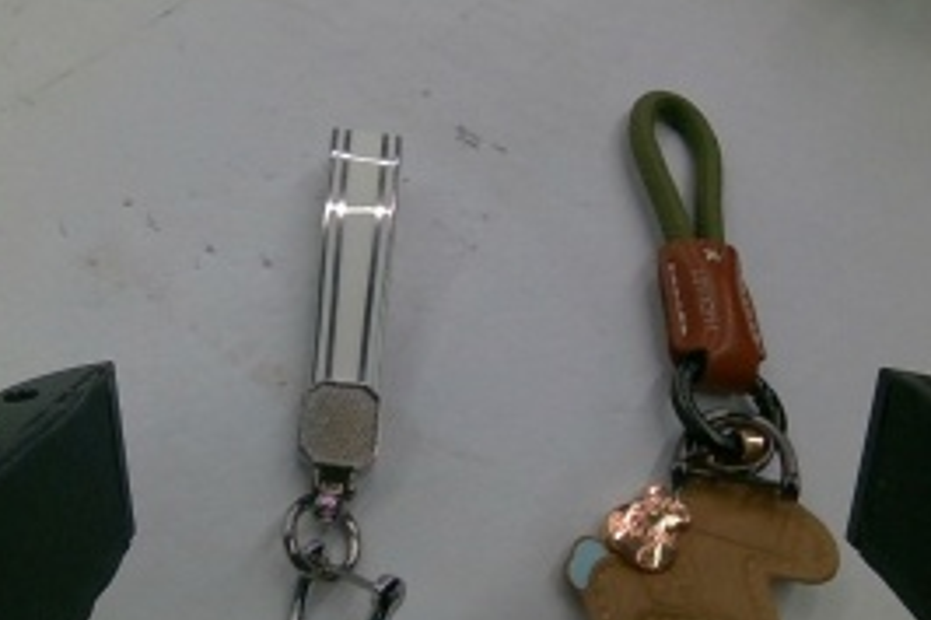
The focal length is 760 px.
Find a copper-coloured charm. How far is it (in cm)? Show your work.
Location: (645, 520)
Edges: (613, 508), (672, 538)
Apparent span = sqrt((672 - 613)^2 + (538 - 508)^2) = 66 px
Real span: about 1.3 cm
Depth = focal length * real span / apparent span = 760 * 1.3 / 66 = 15.0 cm
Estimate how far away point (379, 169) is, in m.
0.179
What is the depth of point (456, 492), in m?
0.161
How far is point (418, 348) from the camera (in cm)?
17.9
